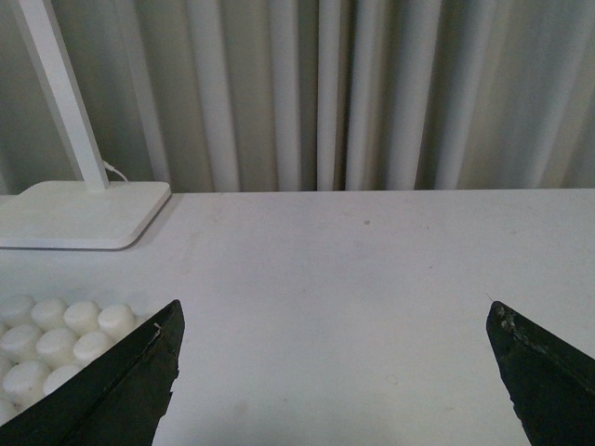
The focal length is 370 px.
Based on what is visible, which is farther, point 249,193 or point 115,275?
point 249,193

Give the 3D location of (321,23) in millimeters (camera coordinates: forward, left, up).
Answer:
(473, -30, 262)

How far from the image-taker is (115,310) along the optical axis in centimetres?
31.3

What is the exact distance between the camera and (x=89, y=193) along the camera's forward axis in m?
0.548

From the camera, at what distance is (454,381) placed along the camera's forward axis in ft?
0.931

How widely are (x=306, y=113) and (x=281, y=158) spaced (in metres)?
0.080

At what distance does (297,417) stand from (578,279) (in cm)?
33.4

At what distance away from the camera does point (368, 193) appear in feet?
1.892

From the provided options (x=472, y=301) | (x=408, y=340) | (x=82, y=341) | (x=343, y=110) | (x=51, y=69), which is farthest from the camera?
(x=343, y=110)

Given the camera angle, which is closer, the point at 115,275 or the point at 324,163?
the point at 115,275

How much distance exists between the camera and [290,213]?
0.525 meters

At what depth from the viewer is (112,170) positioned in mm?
573

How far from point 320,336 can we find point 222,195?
321 millimetres

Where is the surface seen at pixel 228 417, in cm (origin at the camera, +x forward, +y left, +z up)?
(26.1, 4.9, -13.5)

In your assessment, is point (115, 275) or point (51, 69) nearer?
point (115, 275)

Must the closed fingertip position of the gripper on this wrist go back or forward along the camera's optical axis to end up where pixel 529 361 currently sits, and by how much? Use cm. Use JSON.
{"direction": "back", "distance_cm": 1.7}

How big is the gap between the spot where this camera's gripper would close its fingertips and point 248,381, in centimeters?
21.5

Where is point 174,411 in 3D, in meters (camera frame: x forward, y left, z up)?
(0.266, 0.089, -0.133)

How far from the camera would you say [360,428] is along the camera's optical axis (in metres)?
0.253

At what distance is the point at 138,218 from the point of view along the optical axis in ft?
1.573

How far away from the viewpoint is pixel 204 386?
28.4 centimetres

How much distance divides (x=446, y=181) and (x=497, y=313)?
21.18 inches

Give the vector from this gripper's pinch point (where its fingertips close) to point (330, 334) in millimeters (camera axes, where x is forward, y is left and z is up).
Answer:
(227, -21, -72)

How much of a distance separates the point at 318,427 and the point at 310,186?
1.390ft

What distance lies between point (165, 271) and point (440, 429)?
30.4 cm

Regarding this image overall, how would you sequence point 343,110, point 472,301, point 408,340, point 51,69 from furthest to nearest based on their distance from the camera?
point 343,110
point 51,69
point 472,301
point 408,340

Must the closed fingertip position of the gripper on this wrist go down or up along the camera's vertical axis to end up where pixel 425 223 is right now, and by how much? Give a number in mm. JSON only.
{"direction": "up", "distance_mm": 28}
